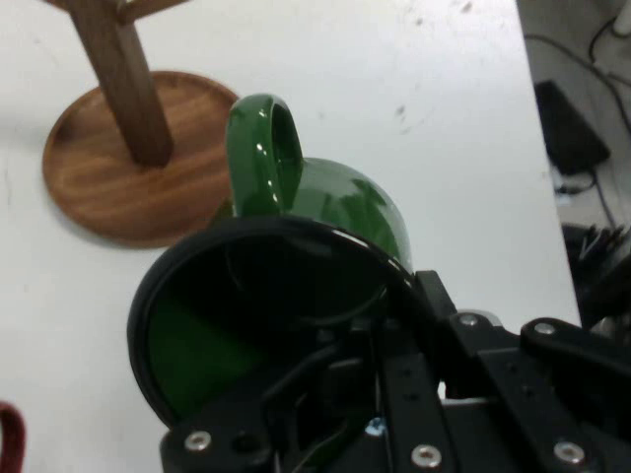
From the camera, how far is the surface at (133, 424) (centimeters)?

Estimated at 34.4 centimeters.

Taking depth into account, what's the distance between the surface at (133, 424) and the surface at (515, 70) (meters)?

Roughly 0.390 meters.

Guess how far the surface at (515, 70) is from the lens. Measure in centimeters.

I'd estimate 49.2 centimeters.

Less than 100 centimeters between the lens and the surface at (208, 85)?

yes

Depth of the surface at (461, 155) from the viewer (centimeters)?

44.8 centimeters or so.

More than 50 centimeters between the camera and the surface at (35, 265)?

no

